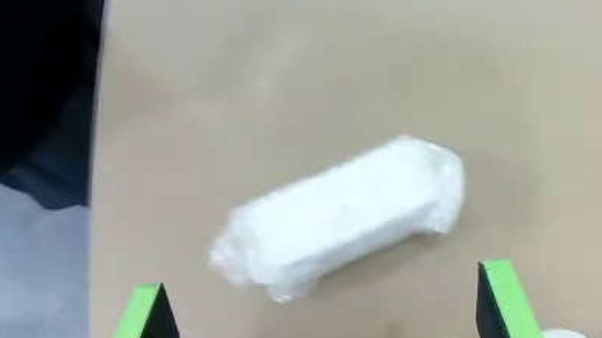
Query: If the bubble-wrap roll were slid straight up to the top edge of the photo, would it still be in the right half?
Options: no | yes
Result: yes
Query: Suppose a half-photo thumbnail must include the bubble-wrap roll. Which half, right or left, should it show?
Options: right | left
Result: right
